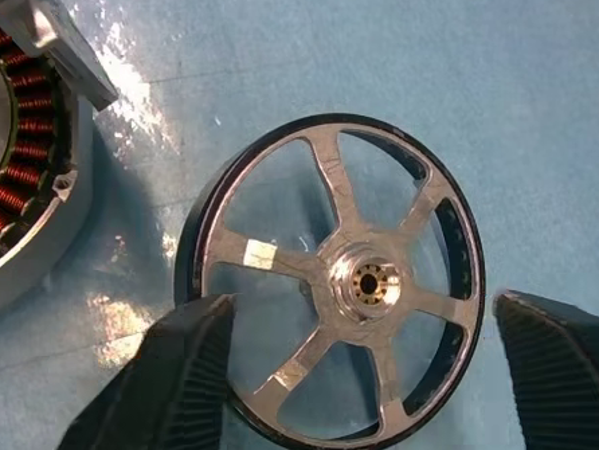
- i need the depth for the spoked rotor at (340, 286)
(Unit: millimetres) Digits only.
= 130
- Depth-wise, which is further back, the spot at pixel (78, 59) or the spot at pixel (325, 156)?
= spot at pixel (325, 156)
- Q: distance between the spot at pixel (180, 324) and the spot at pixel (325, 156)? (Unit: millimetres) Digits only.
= 66
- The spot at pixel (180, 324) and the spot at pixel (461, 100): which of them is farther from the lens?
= spot at pixel (461, 100)
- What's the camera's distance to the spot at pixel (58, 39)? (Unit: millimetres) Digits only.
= 91
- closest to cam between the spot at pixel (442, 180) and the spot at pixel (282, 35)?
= spot at pixel (442, 180)
